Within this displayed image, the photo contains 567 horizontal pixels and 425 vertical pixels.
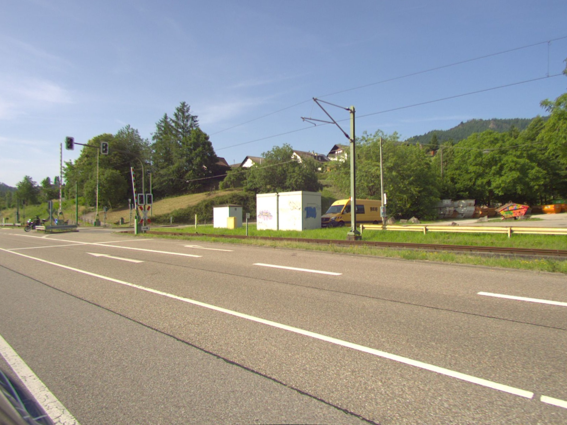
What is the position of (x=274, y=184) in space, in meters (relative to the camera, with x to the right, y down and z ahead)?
(-1.80, -5.49, 71.09)

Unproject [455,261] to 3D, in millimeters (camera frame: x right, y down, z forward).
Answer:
(4787, 1334, 9708)

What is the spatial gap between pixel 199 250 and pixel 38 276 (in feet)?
21.8

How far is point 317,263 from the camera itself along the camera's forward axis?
10530 mm

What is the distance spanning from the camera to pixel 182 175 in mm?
79113

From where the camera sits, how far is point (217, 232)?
104 feet

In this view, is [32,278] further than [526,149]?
No

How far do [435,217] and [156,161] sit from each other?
5875 cm

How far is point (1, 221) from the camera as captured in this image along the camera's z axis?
73793 mm

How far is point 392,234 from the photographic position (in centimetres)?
2035

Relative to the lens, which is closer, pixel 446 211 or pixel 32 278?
pixel 32 278

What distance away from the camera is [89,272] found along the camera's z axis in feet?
32.8

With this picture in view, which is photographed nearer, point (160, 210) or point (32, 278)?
point (32, 278)

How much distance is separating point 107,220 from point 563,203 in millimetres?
81403

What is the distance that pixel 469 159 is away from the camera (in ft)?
194

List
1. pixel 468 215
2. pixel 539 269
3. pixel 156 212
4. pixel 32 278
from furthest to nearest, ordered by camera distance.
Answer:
pixel 156 212 → pixel 468 215 → pixel 32 278 → pixel 539 269

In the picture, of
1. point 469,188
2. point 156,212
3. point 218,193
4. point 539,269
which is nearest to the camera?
point 539,269

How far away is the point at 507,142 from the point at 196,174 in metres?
59.4

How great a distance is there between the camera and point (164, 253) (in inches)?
579

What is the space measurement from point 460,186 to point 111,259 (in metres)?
55.8

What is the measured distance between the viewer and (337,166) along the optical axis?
1951 inches

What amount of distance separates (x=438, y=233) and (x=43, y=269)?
17836mm

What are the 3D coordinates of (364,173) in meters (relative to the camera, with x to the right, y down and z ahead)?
(10.21, -4.80, 44.35)
